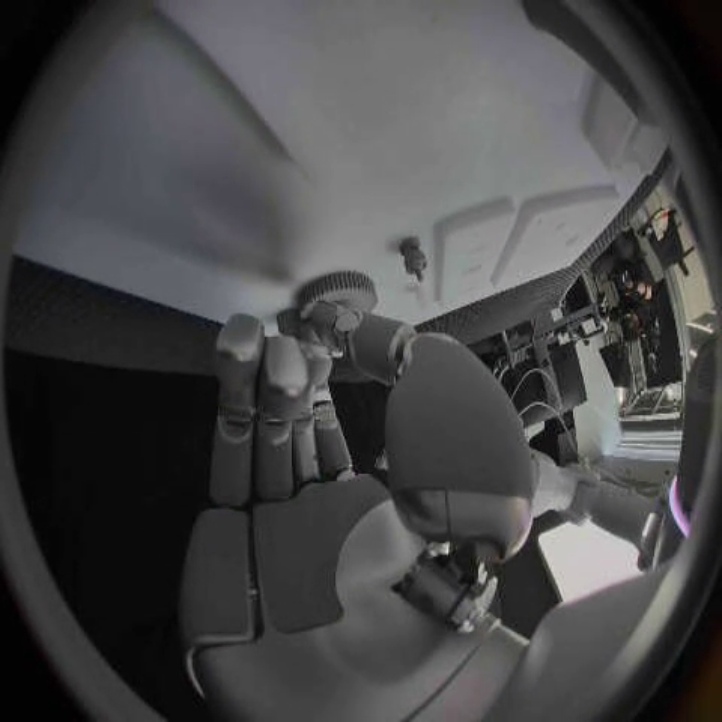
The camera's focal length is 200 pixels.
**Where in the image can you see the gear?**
(336, 291)

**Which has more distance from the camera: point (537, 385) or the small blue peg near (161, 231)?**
Not visible

